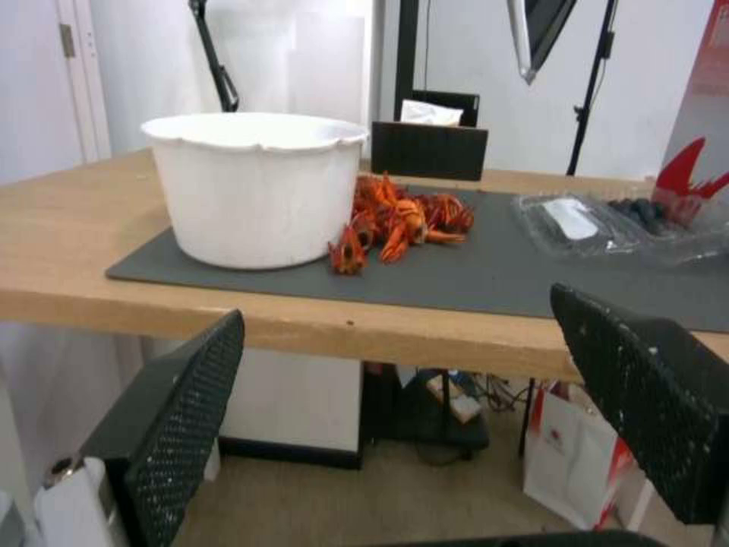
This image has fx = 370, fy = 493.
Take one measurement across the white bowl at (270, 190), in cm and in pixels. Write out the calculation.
True size ≈ 17.5 cm
Opposite edges: (164, 190), (353, 190)
Size in the image = 353 - 164 = 189 px
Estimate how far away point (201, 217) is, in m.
0.32
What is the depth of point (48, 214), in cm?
44.0
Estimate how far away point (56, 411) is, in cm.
78.4
